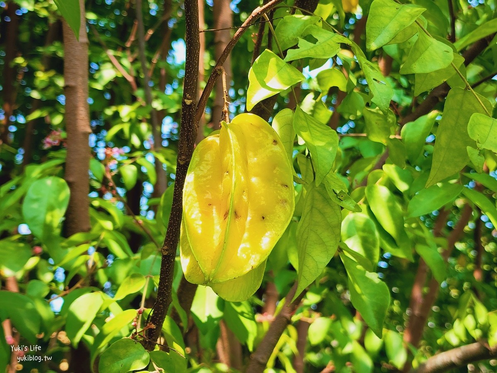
Camera distance of the thin twig at (x=457, y=72)?
a: 42.0 cm
b: 26.9 cm
a
how far is the thin twig at (x=457, y=72) from the green leaf at (x=316, y=235) in real life
a: 29.4 cm
b: 6.5 cm
c: 3.0 cm
d: 13.8 cm
d
The green leaf at (x=316, y=235) or the point at (x=356, y=238), farther from camera?
a: the point at (x=356, y=238)
b: the green leaf at (x=316, y=235)
a
In this picture, how far from the camera is the hanging fruit at (x=235, y=206)?
a: 36.6 cm
b: 17.9 cm
c: 25.6 cm
a
How far is the hanging fruit at (x=235, y=206) away from the point at (x=303, y=260)?
a: 1.2 cm
b: 5.5 cm
c: 11.5 cm
d: 2.6 cm
b
